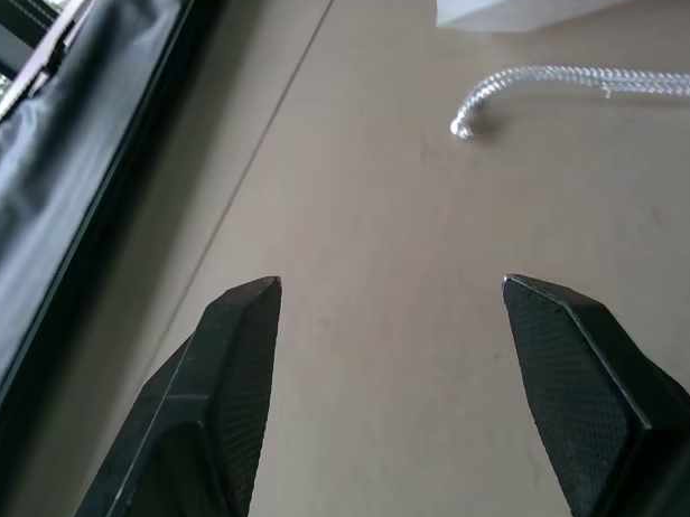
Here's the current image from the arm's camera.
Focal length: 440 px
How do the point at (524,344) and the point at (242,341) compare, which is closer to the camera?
the point at (242,341)

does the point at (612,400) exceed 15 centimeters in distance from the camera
no

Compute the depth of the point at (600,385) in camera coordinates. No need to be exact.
~6 centimeters

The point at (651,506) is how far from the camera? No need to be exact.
~6 centimeters

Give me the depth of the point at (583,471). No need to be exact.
~7 centimeters

